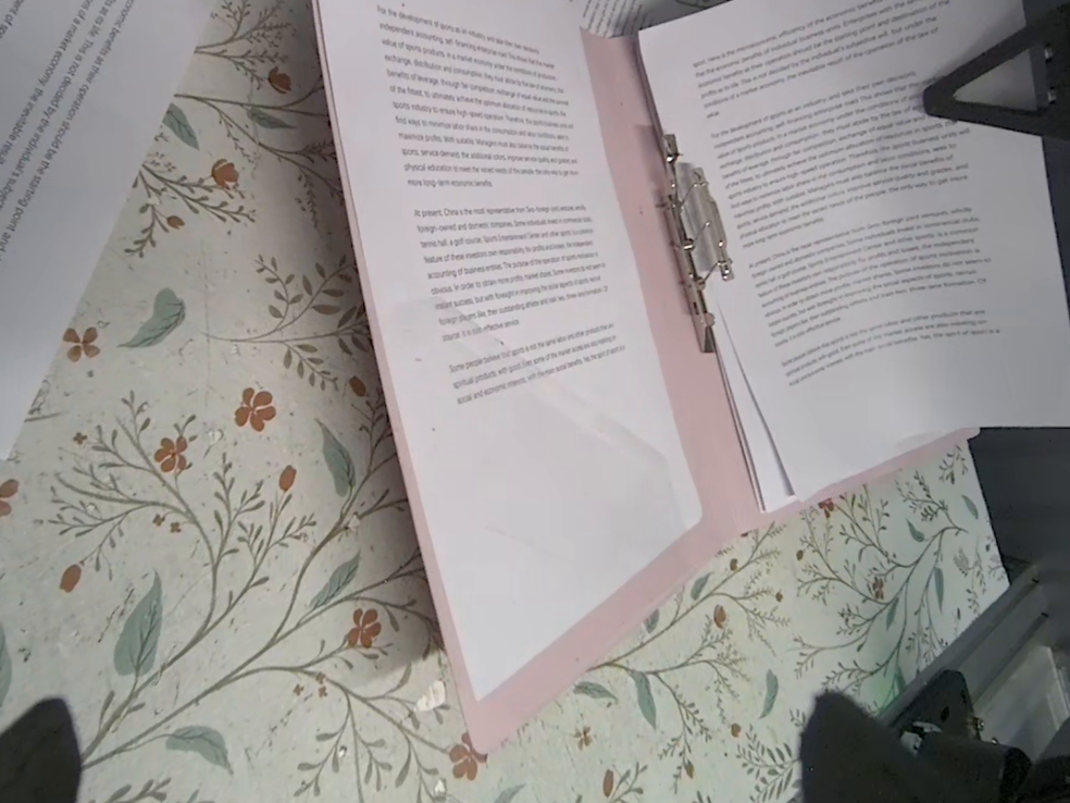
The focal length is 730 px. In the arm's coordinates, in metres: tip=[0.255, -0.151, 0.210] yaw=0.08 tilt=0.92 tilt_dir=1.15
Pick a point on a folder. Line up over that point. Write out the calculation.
Folder: pixel (658, 365)
Spot straight below the gripper: (118, 634)
Gap right in the picture ≈ 0.286 m
Gap up in the picture ≈ 0.127 m
Picture right, in the arm's axes = (cos(yaw), sin(yaw)) = (cos(0.08), sin(0.08)) = (0.997, 0.080)
Picture up, in the arm's axes = (-sin(yaw), cos(yaw)) = (-0.080, 0.997)
Move = gap right × picture right + gap up × picture up = 0.286 × (0.997, 0.080) + 0.127 × (-0.080, 0.997) = (0.275, 0.149) m
Target = tip + move = (0.255, -0.151) + (0.275, 0.149) = (0.530, -0.002) m
Distance to move = √(0.275² + 0.149²) = 0.313 m
Already lined up (within 0.02 m)? 0.313 ≥ 0.02, so no
